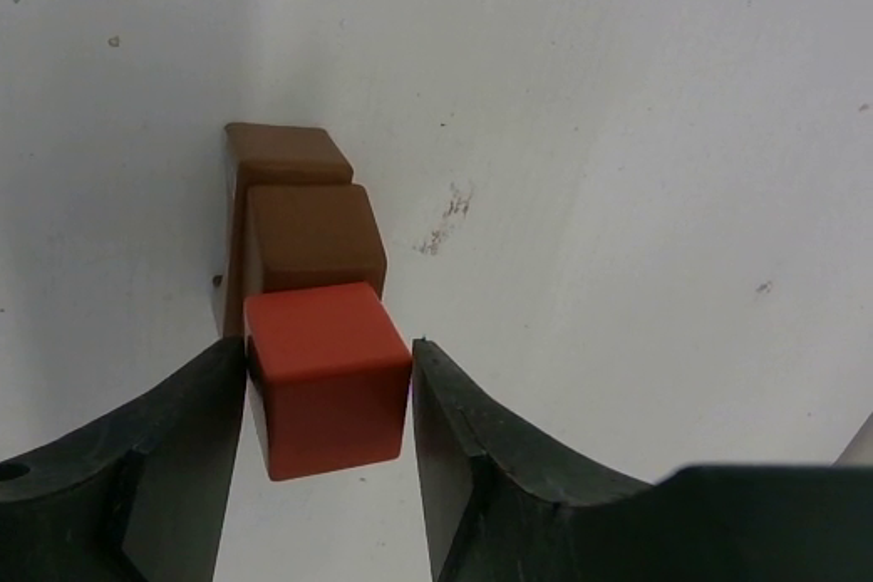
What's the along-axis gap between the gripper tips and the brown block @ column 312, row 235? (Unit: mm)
~23mm

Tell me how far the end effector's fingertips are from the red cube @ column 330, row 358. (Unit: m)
~0.023m

